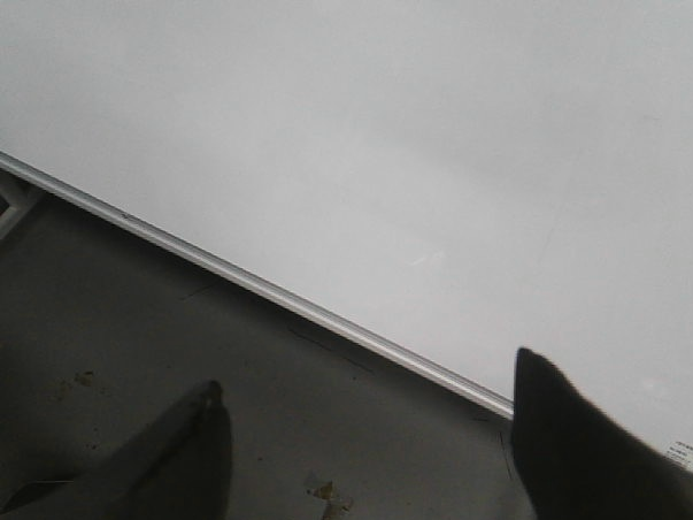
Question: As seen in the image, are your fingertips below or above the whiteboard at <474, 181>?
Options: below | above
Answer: below

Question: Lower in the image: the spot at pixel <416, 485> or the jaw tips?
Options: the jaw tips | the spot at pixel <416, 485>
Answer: the spot at pixel <416, 485>

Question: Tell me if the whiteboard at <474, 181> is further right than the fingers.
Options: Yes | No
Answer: Yes

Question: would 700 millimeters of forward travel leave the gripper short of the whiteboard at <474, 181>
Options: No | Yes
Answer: No

